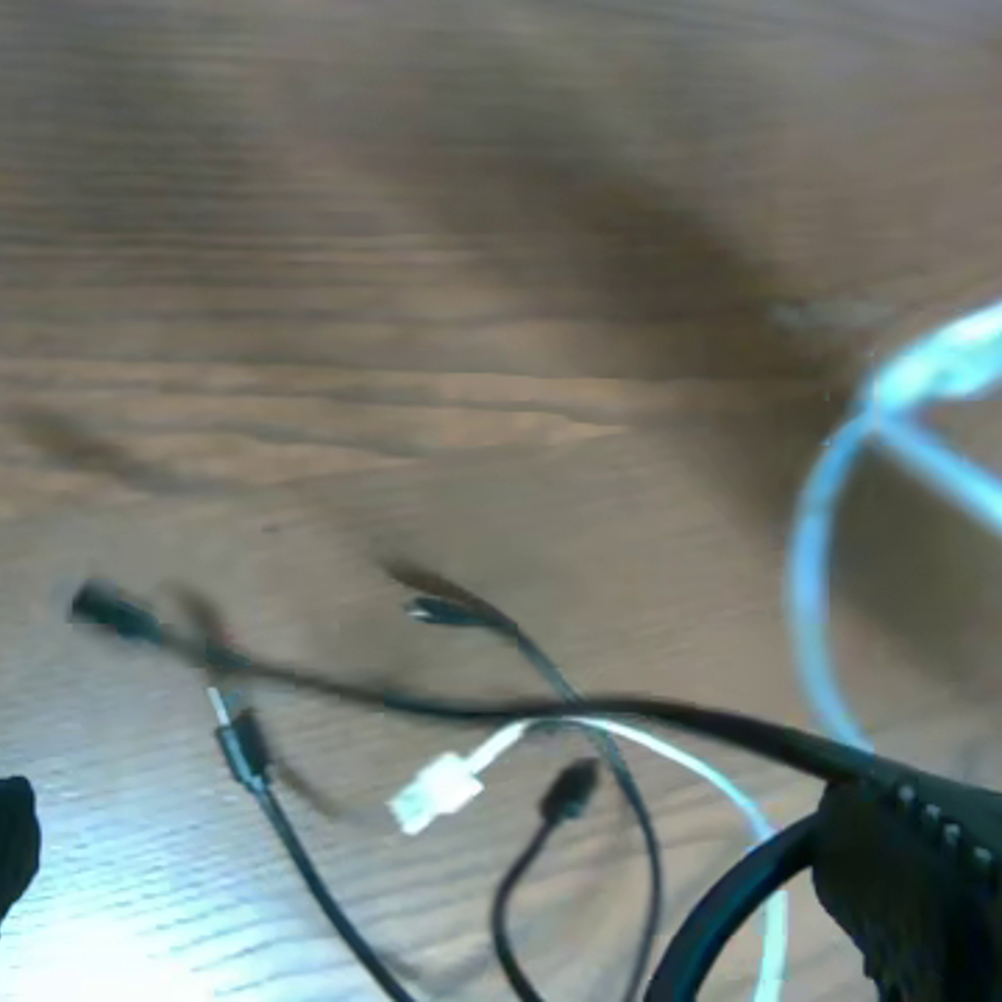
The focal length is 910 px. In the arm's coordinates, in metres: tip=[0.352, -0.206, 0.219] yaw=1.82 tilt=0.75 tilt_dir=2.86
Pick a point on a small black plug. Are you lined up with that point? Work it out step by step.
Small black plug: pixel (569, 794)
Where the gripper would land if lowered vertically: (135, 709)
Error right in the picture ≈ 0.166 m
Error up in the picture ≈ -0.035 m
Picture right, in the arm's axes = (cos(yaw), sin(yaw)) = (cos(1.82), sin(1.82)) = (-0.247, 0.969)
Picture up, in the arm's axes = (-sin(yaw), cos(yaw)) = (-0.969, -0.247)
Move = error right × picture right + error up × picture up = 0.166 × (-0.247, 0.969) + (-0.035) × (-0.969, -0.247) = (-0.007, 0.169) m
New position = tip + move = (0.352, -0.206) + (-0.007, 0.169) = (0.345, -0.037) m
Length of the move = √((-0.007)² + 0.169²) = 0.169 m
Lined up (within 0.02 m)? 0.169 ≥ 0.02, so no
